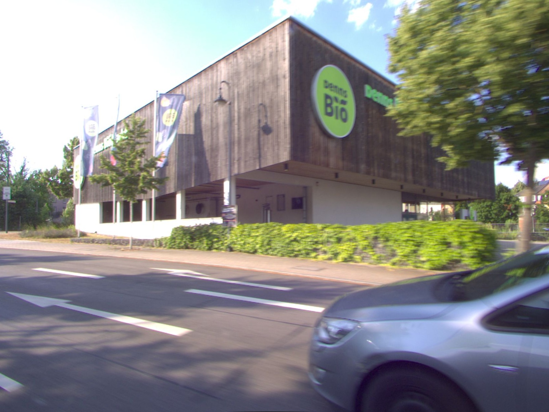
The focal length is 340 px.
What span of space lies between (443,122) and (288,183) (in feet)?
41.8

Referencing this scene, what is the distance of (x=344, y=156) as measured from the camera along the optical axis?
1563cm

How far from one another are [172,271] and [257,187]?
49.0 ft

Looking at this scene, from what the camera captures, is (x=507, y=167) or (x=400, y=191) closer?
(x=507, y=167)

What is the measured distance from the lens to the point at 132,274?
8.75 m

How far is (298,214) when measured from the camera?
827 inches

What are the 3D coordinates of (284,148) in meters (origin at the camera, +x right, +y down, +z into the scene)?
(0.38, -2.15, 13.27)

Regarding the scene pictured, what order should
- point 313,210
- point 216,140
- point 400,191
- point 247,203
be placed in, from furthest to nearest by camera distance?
point 400,191, point 247,203, point 313,210, point 216,140

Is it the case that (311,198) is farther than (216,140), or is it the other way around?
(311,198)

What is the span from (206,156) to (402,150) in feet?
37.4

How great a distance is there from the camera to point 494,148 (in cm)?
908

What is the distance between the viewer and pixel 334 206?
21.9 m

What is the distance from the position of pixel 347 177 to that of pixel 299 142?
7.38 m

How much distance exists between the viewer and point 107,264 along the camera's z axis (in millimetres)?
10666

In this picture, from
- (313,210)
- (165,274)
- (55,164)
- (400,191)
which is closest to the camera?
(165,274)

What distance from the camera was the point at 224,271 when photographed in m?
9.24

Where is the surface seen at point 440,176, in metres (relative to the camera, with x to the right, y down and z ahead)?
(11.85, -2.02, 24.29)

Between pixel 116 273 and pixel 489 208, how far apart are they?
72.2 metres

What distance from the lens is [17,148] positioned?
73.1m

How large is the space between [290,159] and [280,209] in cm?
927

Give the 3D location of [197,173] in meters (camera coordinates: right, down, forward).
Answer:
(-4.01, -1.62, 17.58)

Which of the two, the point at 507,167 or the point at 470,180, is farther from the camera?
the point at 470,180

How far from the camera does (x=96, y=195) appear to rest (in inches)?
1139
